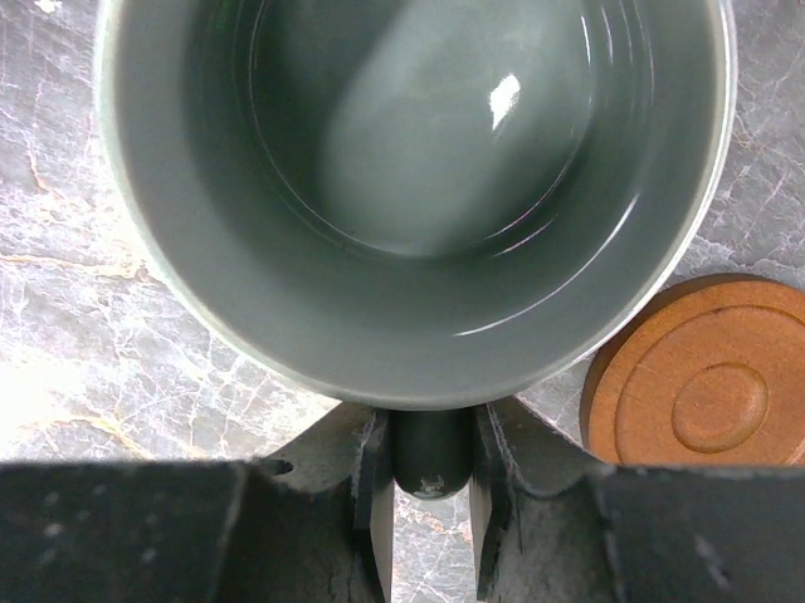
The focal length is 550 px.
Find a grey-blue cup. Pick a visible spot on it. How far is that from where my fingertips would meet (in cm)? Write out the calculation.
Where the fingertips would meet: pixel (435, 364), depth ≈ 15.0 cm
Grey-blue cup: pixel (415, 170), depth ≈ 13.2 cm
Forward = object depth - fingertip depth = 13.2 - 15.0 = -1.8 cm
Right of the fingertips ≈ -0.5 cm
Down from the fingertips ≈ -4.9 cm
Distance = sqrt(forward^2 + right^2 + down^2) = sqrt((-1.8)^2 + (-0.5)^2 + (-4.9)^2) = 5.2 cm
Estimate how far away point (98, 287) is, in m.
0.188
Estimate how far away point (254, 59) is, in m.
0.116
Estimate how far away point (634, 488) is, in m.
0.033
